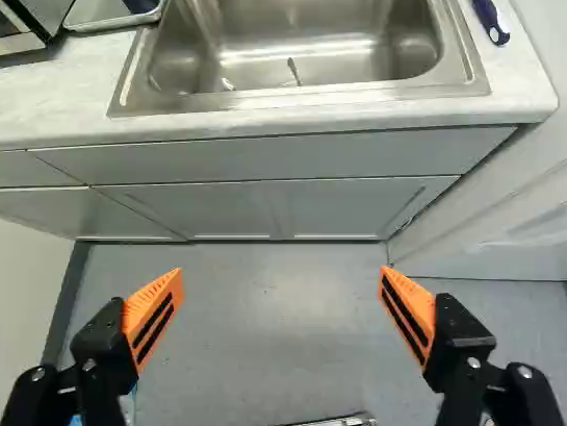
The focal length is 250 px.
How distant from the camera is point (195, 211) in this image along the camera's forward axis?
2.611 feet

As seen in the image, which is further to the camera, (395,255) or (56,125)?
(395,255)

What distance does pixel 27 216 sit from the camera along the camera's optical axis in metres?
0.87

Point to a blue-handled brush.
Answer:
(489, 15)

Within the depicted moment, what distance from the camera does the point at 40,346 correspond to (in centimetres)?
107.4

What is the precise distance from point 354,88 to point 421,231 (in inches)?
22.90

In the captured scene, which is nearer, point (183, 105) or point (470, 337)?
point (470, 337)

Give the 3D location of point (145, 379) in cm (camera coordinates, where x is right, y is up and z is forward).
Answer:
(-59.6, -71.7, 103.9)

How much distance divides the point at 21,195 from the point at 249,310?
87.7 cm

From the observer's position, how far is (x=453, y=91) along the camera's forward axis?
38.0cm

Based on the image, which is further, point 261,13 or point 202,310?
point 202,310

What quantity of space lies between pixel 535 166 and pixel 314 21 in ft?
2.01

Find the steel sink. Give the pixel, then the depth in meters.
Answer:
(295, 30), 0.700 meters

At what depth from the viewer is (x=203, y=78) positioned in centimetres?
66.7

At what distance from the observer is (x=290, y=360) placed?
1.03 meters

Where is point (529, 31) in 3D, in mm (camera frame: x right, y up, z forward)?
(404, 298, 404)

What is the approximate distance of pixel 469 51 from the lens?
402 mm

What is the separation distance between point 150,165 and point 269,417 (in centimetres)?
103.9

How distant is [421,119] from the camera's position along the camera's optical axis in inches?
15.33
